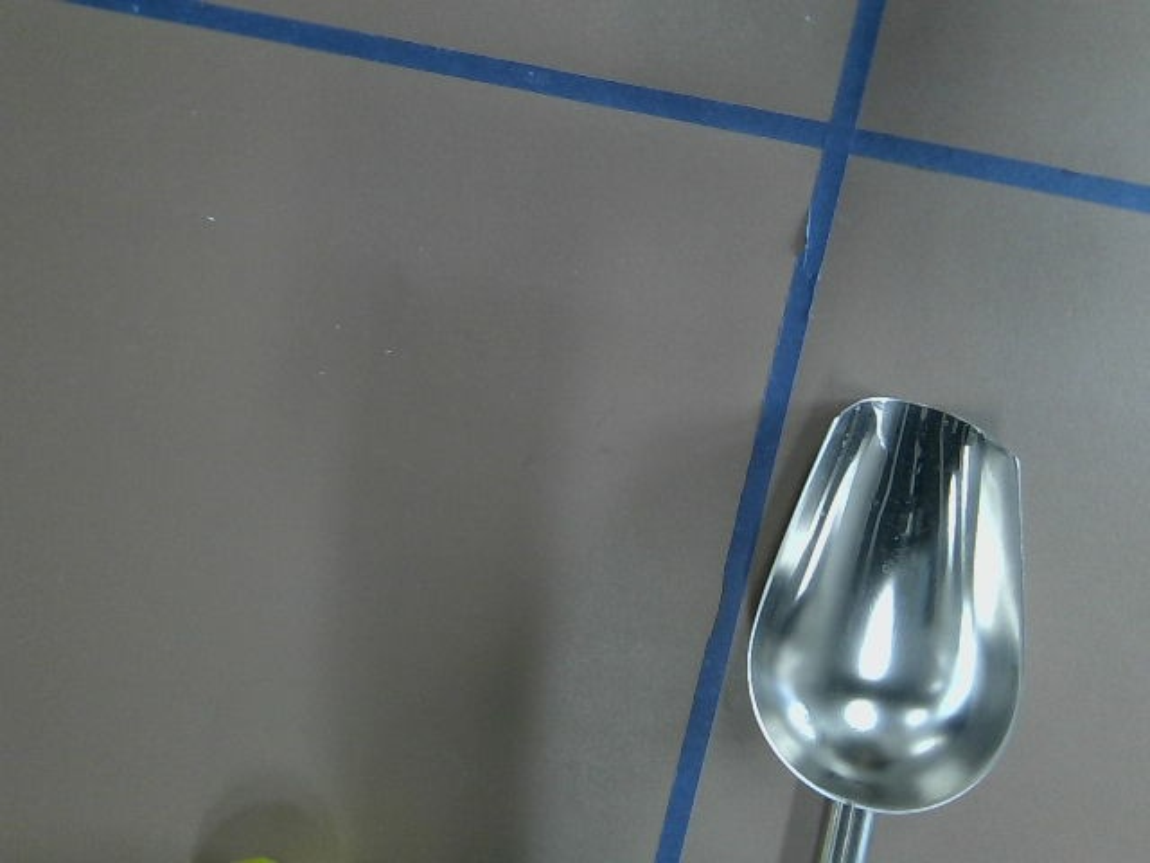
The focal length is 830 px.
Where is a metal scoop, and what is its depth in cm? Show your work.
Position in the image: (884, 657)
Opposite edges: (884, 400), (884, 811)
Size in the image = 811 - 400 = 411 px
Actual size: about 15.0 cm
Depth = focal length * actual size / size in the image = 830 * 15.0 / 411 = 30.3 cm
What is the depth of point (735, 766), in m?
0.341
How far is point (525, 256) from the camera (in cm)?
33.1
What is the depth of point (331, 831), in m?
0.355
